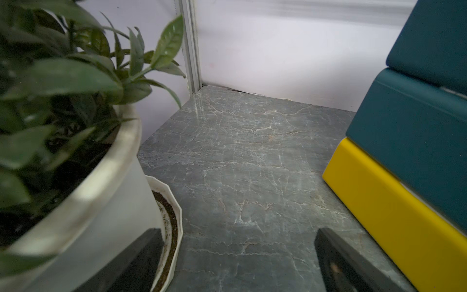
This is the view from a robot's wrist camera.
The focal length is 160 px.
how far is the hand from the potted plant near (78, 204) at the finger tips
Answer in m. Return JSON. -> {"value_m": 0.074}
